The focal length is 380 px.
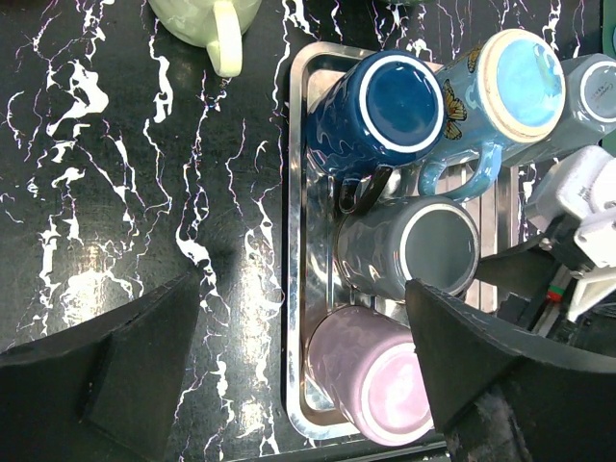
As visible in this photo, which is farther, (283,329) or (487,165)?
(283,329)

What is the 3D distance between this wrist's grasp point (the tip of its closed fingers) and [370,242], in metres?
0.146

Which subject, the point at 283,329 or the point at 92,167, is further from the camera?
the point at 283,329

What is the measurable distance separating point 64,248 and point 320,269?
0.656 ft

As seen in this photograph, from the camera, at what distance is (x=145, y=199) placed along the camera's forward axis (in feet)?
0.945

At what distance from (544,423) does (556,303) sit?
0.167 m

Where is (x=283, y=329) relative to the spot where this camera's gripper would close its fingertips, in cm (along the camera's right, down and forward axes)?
(-2.1, 6.3, 17.5)

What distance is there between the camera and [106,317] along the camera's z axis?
9.6 cm

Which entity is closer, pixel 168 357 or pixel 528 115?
pixel 168 357

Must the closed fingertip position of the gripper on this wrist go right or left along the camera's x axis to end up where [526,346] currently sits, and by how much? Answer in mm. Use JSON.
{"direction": "right", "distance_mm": 48}

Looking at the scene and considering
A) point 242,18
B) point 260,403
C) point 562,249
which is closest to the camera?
point 562,249

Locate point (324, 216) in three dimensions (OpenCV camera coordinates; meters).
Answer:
(0.014, -0.017, 0.337)

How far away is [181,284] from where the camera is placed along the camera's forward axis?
0.126 metres

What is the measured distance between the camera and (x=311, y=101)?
1.093 feet

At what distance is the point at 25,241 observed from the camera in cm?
26.1

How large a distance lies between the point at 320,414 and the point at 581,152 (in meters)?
0.279

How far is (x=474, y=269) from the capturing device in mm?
283

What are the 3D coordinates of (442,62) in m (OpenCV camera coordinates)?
(0.137, -0.178, 0.383)

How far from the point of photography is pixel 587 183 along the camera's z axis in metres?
0.165

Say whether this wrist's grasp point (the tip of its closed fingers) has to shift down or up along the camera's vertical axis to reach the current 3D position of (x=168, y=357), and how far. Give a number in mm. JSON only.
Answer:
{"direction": "down", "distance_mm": 18}

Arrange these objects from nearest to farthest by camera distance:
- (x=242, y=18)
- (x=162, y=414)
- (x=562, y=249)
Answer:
(x=162, y=414) → (x=562, y=249) → (x=242, y=18)

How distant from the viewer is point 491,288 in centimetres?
40.2

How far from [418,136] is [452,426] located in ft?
0.695

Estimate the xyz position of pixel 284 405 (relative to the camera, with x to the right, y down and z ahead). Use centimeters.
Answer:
(-2.2, 14.8, 32.2)

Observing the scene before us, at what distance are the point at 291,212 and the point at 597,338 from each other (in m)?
0.223

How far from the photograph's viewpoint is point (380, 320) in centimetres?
29.8

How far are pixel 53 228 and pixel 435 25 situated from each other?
0.395 meters
